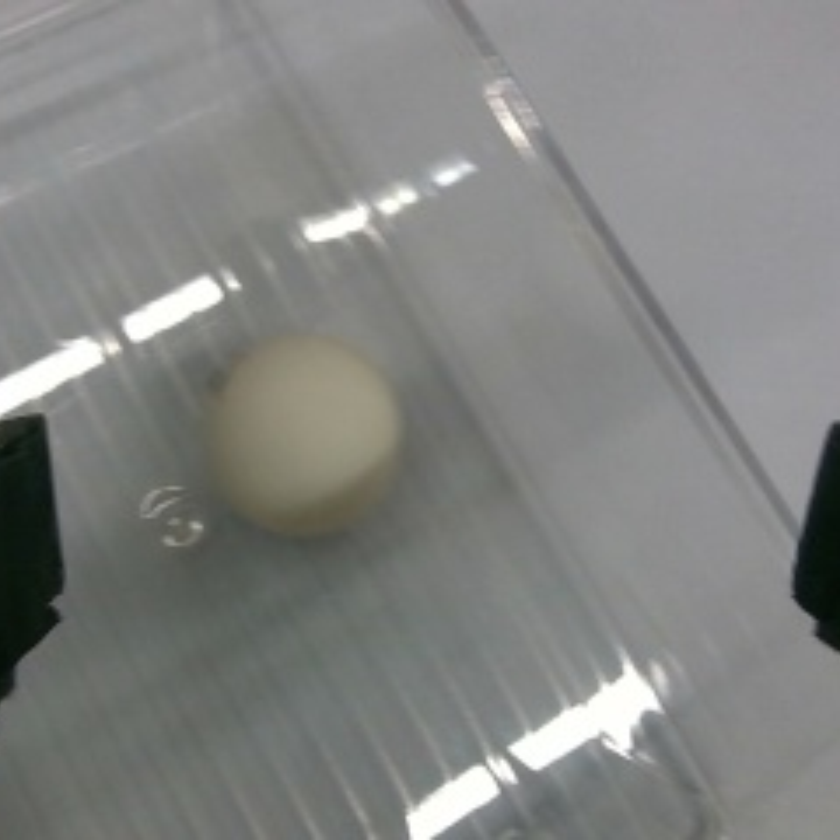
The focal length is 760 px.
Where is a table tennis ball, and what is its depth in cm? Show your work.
Position in the image: (302, 425)
Opposite edges: (304, 337), (304, 533)
Apparent span = 533 - 337 = 196 px
True span ≈ 4.3 cm
Depth = focal length · true span / apparent span = 760 · 4.3 / 196 = 16.7 cm
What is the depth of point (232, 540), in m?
0.171
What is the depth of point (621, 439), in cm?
18.2
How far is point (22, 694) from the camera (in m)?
0.162
